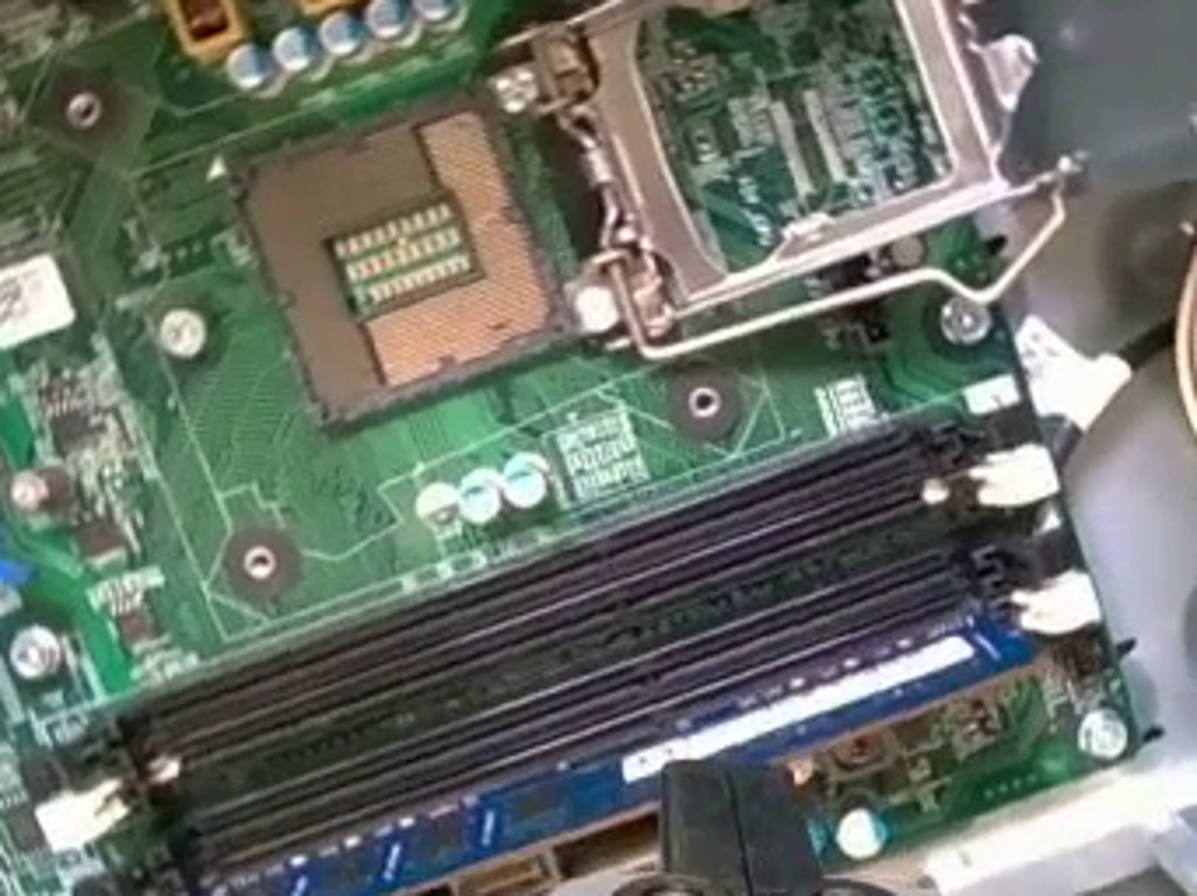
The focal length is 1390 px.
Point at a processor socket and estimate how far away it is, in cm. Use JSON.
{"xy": [425, 257], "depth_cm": 21.5}
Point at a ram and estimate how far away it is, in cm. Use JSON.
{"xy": [586, 796], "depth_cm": 20.3}
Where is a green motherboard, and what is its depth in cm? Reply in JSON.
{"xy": [29, 99], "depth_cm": 21.1}
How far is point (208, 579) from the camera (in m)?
0.220
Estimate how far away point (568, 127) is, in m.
0.210
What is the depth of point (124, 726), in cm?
21.4
